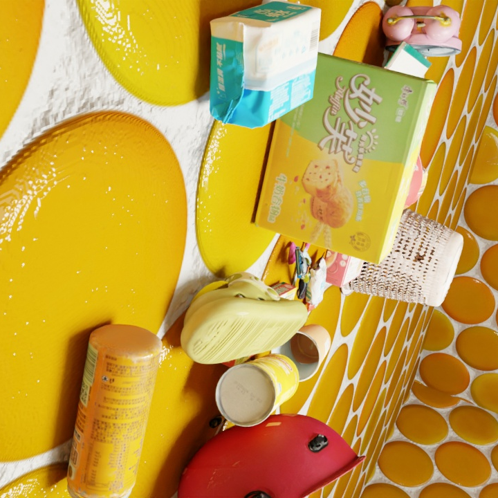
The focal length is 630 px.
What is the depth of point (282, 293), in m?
0.82
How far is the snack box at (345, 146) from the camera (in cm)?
72.1
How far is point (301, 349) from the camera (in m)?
0.97
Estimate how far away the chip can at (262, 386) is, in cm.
80.3
